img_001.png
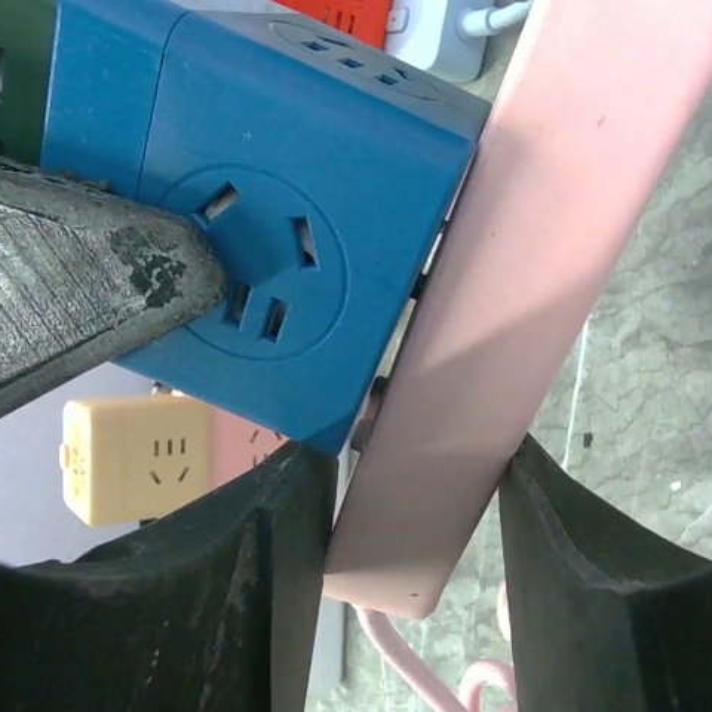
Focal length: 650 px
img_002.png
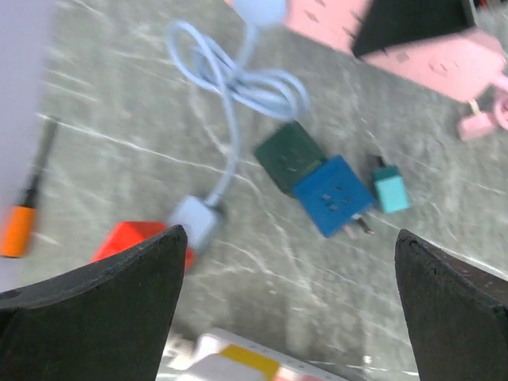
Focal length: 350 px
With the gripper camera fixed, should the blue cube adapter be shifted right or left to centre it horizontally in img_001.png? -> Right
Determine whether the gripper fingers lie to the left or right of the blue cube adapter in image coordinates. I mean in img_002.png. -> Left
